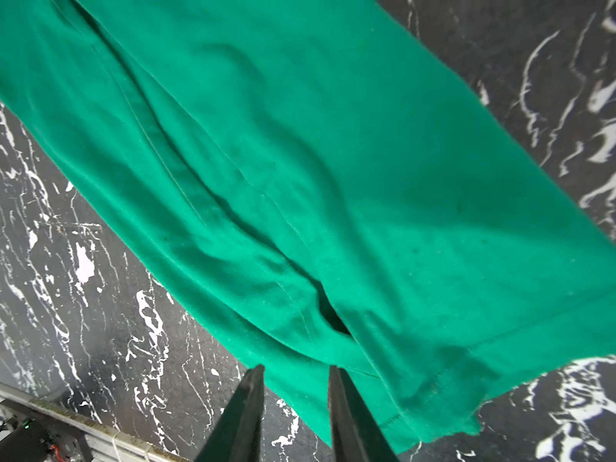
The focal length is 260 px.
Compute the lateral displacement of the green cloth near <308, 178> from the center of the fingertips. 0.5 centimeters to the right.
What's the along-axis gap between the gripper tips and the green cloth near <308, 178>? About 7.4 centimeters.
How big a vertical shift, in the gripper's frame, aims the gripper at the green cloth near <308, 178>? 5.1 centimeters up.
